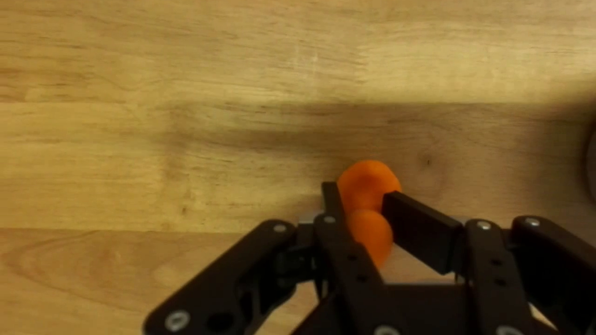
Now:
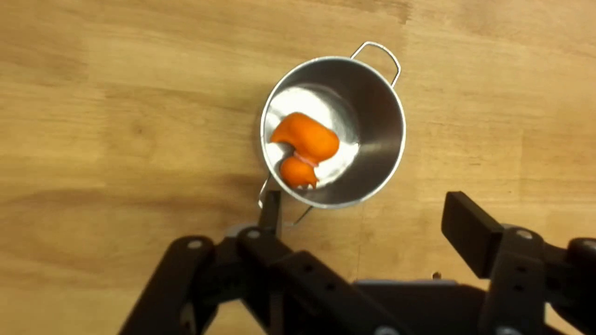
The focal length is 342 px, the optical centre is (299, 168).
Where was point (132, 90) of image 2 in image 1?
[419, 110]
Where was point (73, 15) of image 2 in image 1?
[348, 16]
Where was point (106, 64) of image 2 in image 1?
[388, 78]
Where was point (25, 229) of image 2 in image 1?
hidden
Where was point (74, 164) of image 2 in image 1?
hidden
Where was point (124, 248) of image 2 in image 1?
hidden
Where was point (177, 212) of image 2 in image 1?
hidden
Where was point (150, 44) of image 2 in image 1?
[446, 41]
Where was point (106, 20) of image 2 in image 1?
[389, 16]
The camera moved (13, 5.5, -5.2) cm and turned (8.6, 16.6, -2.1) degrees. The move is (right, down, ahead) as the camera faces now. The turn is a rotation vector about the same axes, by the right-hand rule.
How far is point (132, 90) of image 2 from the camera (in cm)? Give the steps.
In image 1: (419, 110)
Lens distortion: small
Without the rotation = (419, 110) rotated by (-8.6, -16.6, 2.1) degrees = (315, 166)
Shift in x = 315 - 132 = 183 px
Pixels from centre = 315 - 299 = 16 px
Depth = (focal length * move right - pixels from centre * move ahead) / shift = (342 * 13 - 16 * (-5.2)) / 183 = (4446 - (-83.2)) / 183 = 4529.2 / 183 = 24.7 cm
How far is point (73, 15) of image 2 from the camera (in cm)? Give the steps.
In image 1: (348, 16)
Lens distortion: small
Without the rotation = (348, 16) rotated by (-8.6, -16.6, 2.1) degrees = (252, 74)
Shift in x = 252 - 73 = 179 px
Pixels from centre = 252 - 299 = -47 px
Depth = (focal length * move right - pixels from centre * move ahead) / shift = (342 * 13 - (-47) * (-5.2)) / 179 = (4446 - 244.4) / 179 = 4201.6 / 179 = 23.5 cm
